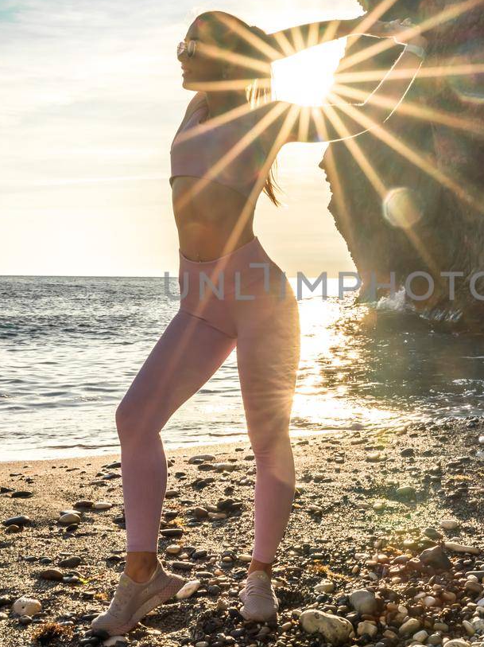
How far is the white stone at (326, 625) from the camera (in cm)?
334.2
